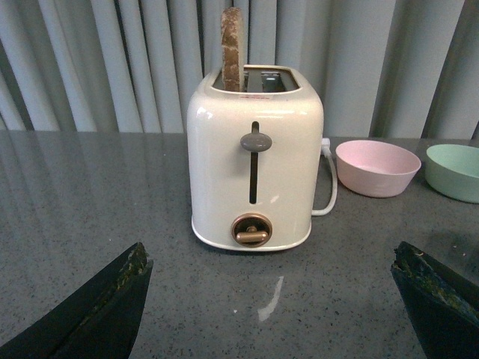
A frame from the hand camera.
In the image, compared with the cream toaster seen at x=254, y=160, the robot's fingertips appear lower.
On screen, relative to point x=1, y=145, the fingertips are lower.
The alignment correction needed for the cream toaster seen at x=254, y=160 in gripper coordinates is 4 mm to the right and 37 mm down.
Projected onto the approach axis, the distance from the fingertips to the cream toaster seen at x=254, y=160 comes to 146 mm.
